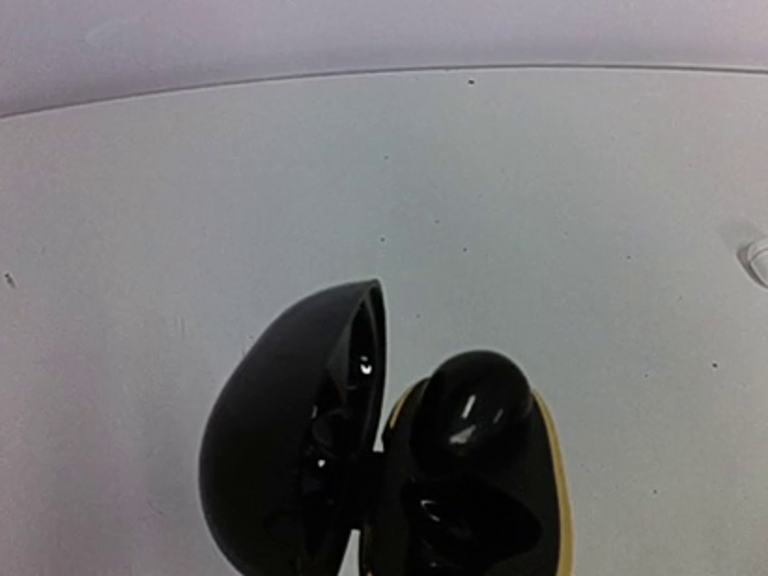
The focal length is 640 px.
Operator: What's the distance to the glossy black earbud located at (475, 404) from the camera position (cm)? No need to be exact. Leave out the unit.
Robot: 8
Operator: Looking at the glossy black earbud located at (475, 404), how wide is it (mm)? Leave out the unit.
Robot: 16
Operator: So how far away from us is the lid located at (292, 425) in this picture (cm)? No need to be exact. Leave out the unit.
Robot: 7
